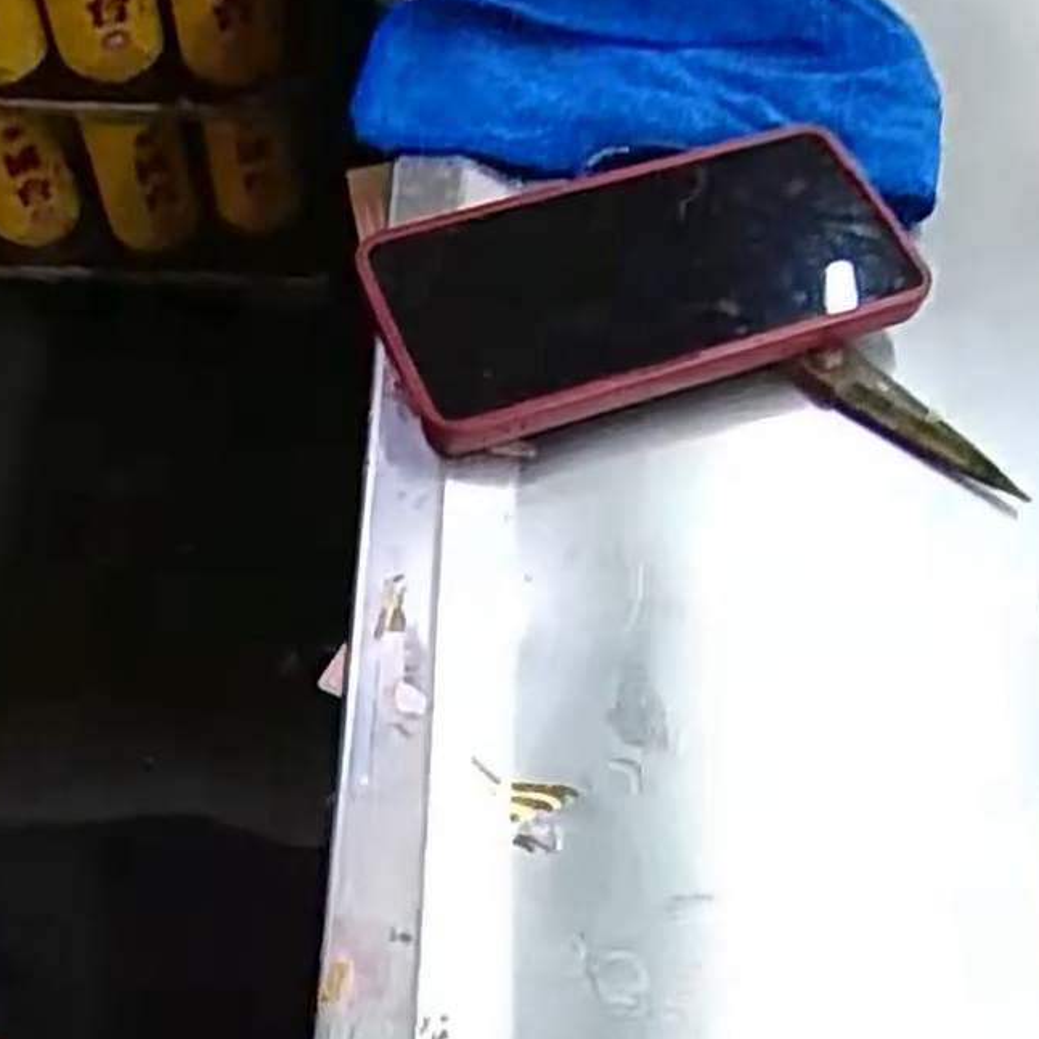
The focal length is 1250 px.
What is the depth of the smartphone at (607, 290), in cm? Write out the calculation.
Edges: (386, 355), (886, 207)
True size across the line of sight ≈ 16.4 cm
Apparent size = √((886 − 386)² + (355 − 207)²) = 521 px
Depth = focal length × true size / apparent size = 1250 × 16.4 / 521 = 39.3 cm
